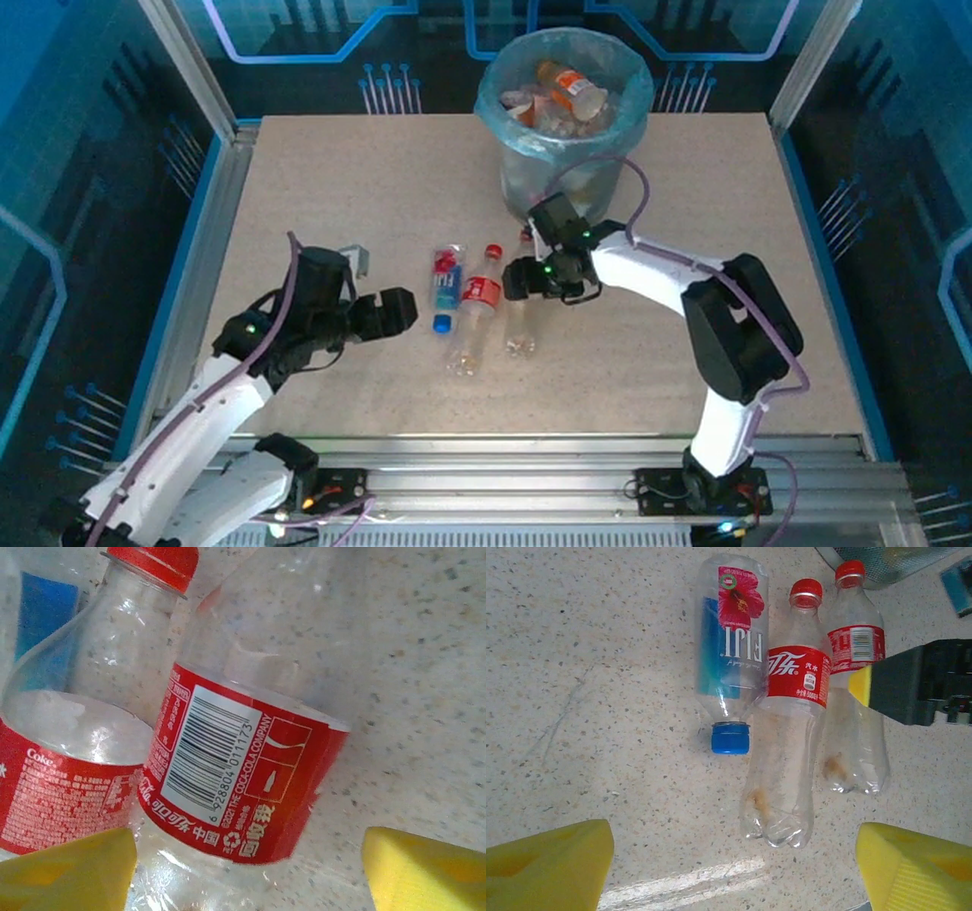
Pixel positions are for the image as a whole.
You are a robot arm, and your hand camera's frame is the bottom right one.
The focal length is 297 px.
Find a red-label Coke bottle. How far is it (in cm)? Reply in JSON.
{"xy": [790, 715], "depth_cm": 24.4}
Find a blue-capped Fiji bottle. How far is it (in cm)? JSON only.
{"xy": [731, 645], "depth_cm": 22.0}
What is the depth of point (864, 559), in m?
0.326
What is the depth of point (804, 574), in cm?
33.6
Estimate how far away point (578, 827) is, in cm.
8.3
